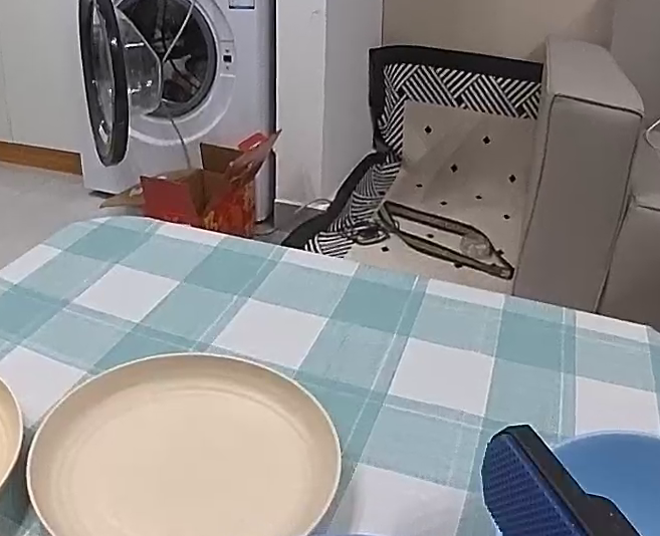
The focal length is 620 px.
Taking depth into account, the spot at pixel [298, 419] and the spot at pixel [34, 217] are 152.0 centimeters apart.
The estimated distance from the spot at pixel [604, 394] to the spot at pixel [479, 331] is 12.8 centimeters.
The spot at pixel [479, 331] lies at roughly 54.0 centimeters from the camera.
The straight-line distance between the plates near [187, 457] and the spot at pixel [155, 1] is 134.5 centimeters.
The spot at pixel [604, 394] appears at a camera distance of 46.8 centimeters.
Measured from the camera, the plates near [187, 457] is 39.4 centimeters away.
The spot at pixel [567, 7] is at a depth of 159.8 centimeters.
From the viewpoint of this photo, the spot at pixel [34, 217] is 165.9 centimeters away.
